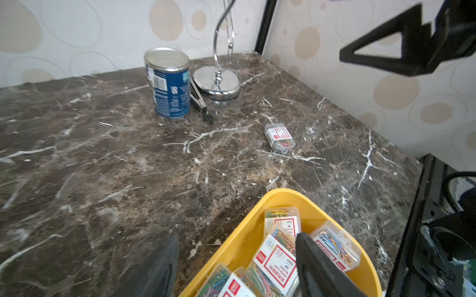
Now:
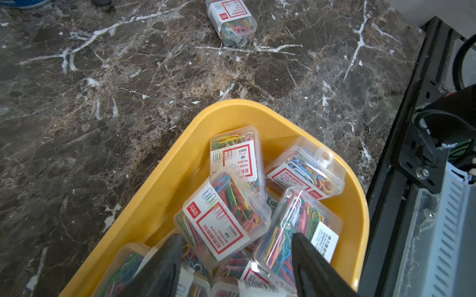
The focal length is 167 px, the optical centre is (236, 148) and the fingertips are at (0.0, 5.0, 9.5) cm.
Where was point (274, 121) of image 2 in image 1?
[310, 207]
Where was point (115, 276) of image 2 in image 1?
[210, 283]
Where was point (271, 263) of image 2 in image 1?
out of view
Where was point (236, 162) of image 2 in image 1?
[284, 229]
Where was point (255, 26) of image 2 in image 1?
[294, 144]
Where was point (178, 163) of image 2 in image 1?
[249, 223]
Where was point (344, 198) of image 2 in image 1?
[361, 272]
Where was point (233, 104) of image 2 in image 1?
[286, 191]
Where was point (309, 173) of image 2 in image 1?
[335, 247]
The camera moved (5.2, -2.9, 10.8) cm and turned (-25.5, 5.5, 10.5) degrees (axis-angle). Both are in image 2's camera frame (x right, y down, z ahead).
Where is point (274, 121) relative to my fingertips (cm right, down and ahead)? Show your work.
In image 1: (310, 207)
Lens distortion: small
Corrected for the turn = (310, 207) rotated by (25.5, -5.5, -10.5) degrees = (291, 118)
Disparity in x = 291 - 274 = 17 px
Pixels from centre = 291 - 236 = 55 px
Depth = (focal length * move right - pixels from centre * move ahead) / disparity = (167 * 5.2 - 55 * 10.8) / 17 = (868.4 - 594) / 17 = 274.4 / 17 = 16.1 cm
Right of the camera ~ 3.7 cm
Down from the camera ~ -2.4 cm
Offset = (right, down, depth) - fingertips = (3.7, -2.4, 16.1) - (0.0, 5.0, 9.5) = (3.7, -7.4, 6.6) cm
Would the fingertips close on that exact spot? no
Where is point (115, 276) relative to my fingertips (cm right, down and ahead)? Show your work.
In image 1: (210, 283)
Lens distortion: small
Corrected for the turn = (210, 283) rotated by (25.5, -5.5, -10.5) degrees = (215, 192)
Disparity in x = 215 - 115 = 100 px
Pixels from centre = 215 - 236 = -21 px
Depth = (focal length * move right - pixels from centre * move ahead) / disparity = (167 * 5.2 - (-21) * 10.8) / 100 = (868.4 - (-226.8)) / 100 = 1095.2 / 100 = 11.0 cm
Right of the camera ~ -8.0 cm
Down from the camera ~ 8.0 cm
Offset = (right, down, depth) - fingertips = (-8.0, 8.0, 11.0) - (0.0, 5.0, 9.5) = (-8.0, 3.0, 1.5) cm
Would the fingertips close on that exact spot? no
